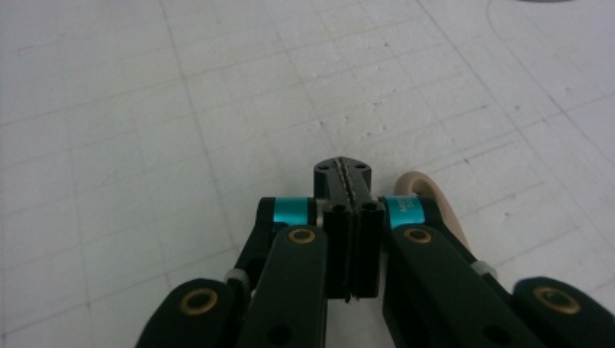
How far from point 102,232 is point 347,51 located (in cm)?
12.5

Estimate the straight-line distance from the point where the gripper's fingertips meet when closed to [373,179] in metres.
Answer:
0.019

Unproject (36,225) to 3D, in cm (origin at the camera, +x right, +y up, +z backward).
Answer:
(-9.3, -1.8, -10.7)

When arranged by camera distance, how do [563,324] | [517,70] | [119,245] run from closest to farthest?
[563,324], [119,245], [517,70]

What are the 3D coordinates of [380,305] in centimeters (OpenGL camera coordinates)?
(2.3, -4.2, -10.0)

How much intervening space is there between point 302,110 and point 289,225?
67 mm

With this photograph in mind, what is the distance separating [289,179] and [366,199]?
4.7 cm

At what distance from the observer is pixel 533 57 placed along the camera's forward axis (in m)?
0.153

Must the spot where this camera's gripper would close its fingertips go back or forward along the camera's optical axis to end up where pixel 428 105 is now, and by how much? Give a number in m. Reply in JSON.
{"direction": "forward", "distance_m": 0.025}

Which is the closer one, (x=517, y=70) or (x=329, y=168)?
(x=329, y=168)

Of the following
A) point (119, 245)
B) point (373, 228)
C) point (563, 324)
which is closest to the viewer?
point (563, 324)

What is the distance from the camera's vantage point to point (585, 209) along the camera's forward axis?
12.0cm

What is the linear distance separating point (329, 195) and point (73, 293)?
3.48 inches

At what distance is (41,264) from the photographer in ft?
0.335

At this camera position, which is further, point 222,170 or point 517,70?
point 517,70

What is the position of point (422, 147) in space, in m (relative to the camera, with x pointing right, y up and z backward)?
(0.047, 0.011, -0.128)

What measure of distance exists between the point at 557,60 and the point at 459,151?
0.265 feet

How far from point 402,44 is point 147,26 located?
0.122m

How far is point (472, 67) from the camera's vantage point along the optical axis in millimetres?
148

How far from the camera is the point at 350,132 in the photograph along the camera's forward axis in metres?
0.129

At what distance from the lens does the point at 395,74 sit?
143 mm

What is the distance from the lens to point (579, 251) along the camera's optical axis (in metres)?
0.113

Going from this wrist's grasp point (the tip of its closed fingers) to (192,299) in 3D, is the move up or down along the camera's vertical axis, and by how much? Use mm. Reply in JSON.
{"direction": "down", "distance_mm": 16}

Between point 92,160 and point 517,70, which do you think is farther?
point 517,70

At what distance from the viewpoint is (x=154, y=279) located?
102mm

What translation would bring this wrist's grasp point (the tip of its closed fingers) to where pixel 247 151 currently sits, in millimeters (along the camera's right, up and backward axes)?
(-32, 15, -10)

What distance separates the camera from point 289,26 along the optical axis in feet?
0.501
